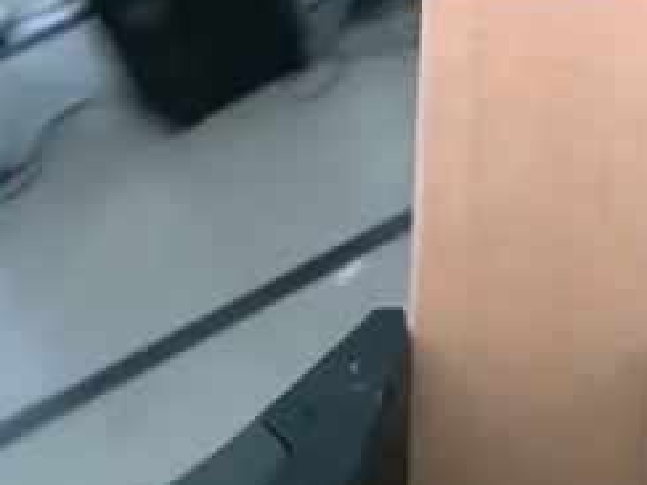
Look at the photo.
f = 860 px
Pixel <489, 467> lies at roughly 10 cm from the camera.
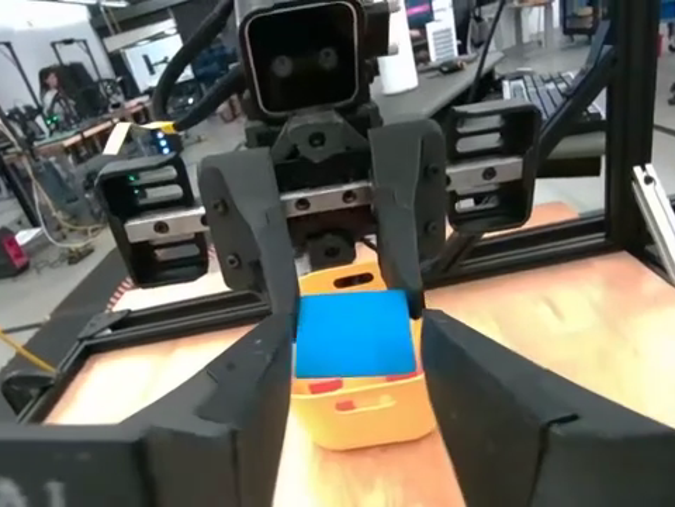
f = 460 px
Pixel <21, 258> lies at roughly 329 cm from the camera.
